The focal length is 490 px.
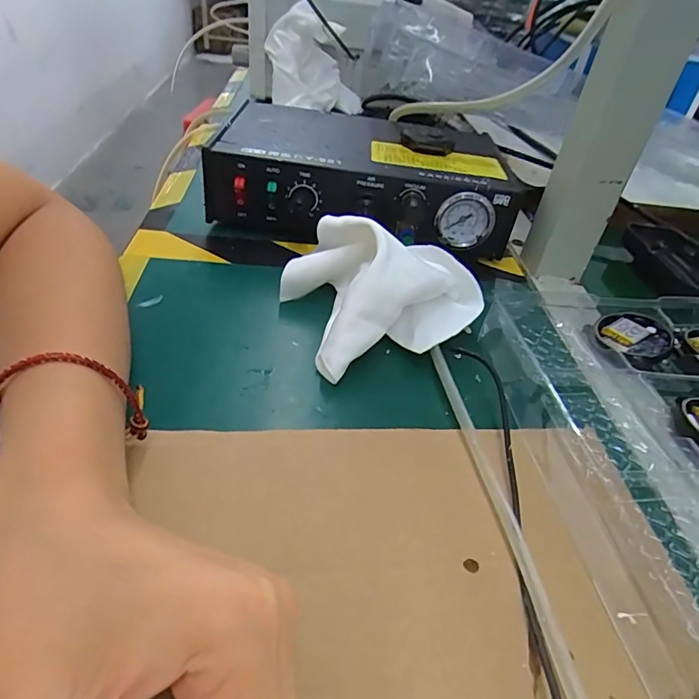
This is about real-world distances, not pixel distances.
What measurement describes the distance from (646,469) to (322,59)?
0.59 meters

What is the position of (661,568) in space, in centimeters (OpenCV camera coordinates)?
(12.8, 9.0, 20.2)

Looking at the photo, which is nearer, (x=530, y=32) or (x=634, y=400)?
(x=634, y=400)

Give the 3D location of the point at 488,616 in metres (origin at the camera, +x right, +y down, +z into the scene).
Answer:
(0.052, 0.100, 0.183)

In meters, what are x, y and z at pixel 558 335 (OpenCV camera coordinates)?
(0.141, -0.010, 0.331)

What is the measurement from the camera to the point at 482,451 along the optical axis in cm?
23.7

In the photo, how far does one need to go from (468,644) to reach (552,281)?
0.934 ft

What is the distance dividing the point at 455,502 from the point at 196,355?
0.535ft

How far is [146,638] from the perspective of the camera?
10.5 cm

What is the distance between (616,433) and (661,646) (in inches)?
4.20

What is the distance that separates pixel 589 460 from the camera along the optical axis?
242 mm

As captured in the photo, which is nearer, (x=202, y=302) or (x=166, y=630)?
(x=166, y=630)

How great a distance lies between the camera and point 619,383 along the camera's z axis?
0.963ft

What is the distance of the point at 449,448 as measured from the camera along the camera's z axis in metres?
0.24

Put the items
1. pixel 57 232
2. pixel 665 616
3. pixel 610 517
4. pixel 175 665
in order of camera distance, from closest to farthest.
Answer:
pixel 175 665, pixel 665 616, pixel 610 517, pixel 57 232

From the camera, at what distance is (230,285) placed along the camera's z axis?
34.0 centimetres

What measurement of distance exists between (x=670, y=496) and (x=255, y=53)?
0.64m

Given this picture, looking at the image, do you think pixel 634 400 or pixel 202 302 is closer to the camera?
pixel 634 400

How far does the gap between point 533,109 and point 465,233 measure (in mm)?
151

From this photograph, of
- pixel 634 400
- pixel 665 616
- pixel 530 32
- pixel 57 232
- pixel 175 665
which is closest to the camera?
pixel 175 665

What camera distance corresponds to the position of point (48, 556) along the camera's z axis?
4.64 inches

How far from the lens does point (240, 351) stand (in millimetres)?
287

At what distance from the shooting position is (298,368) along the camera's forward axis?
28.1cm
